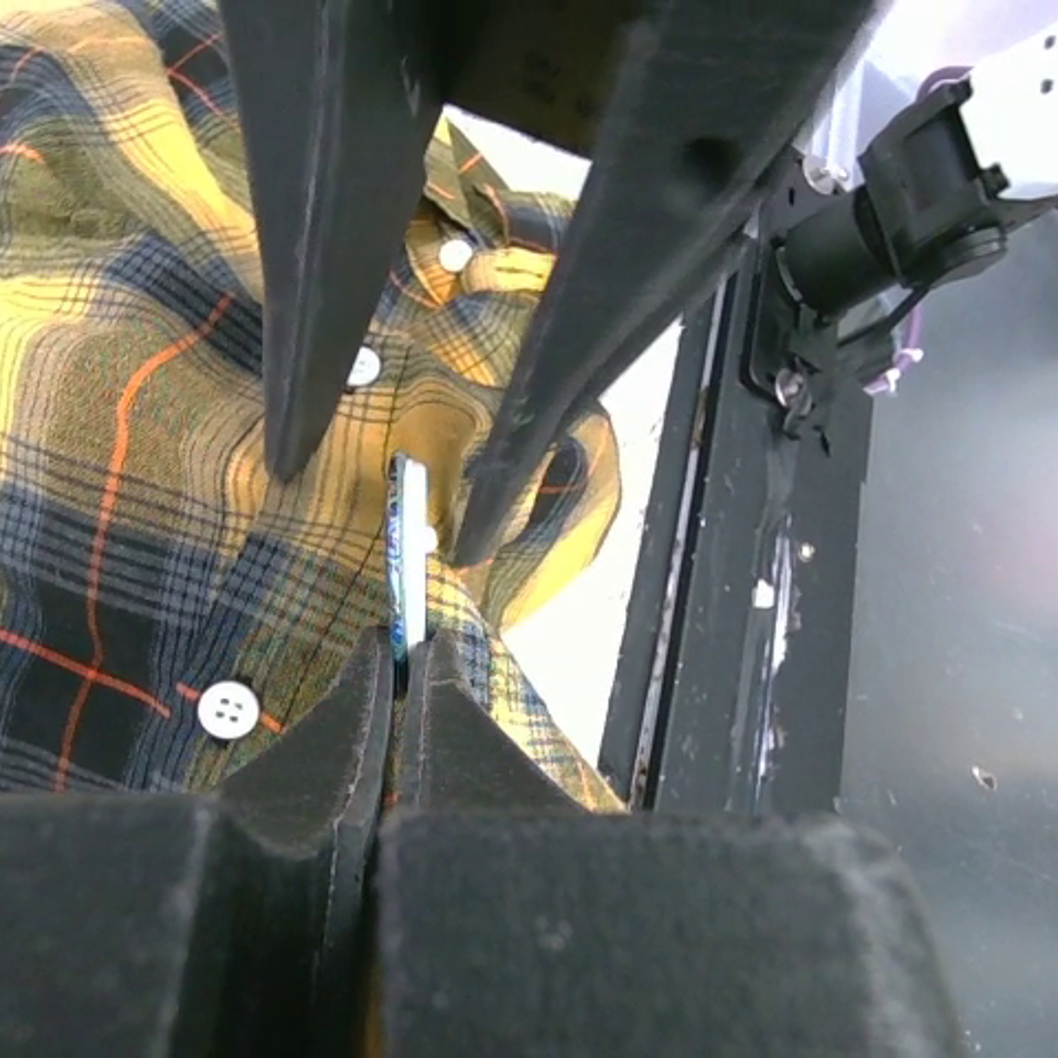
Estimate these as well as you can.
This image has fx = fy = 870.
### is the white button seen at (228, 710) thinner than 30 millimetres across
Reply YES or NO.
YES

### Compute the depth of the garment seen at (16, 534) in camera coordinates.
That's 186 millimetres.

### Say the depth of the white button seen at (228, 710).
Maybe 181 millimetres.

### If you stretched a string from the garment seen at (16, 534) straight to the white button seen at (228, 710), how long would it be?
About 60 millimetres apart.

